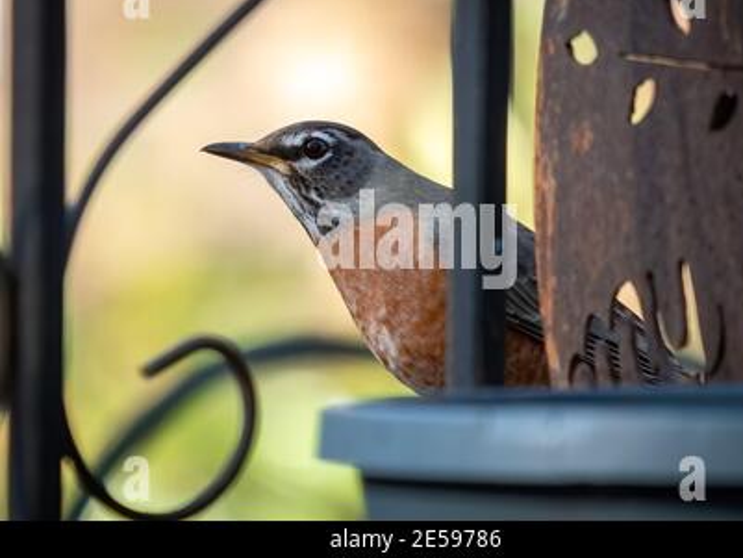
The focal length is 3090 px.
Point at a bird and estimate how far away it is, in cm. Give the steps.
Position in the image: (388, 291)
Edges: (273, 132), (525, 384)
Size in pixels = √((525 − 273)² + (384 − 132)²) = 356 px
Physical size ≈ 12.9 cm
Distance from the camera = focal length × physical size / size in pixels = 3090 × 12.9 / 356 = 112.0 cm
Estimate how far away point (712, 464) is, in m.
0.667
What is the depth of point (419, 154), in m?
1.267
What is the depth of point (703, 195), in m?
0.848
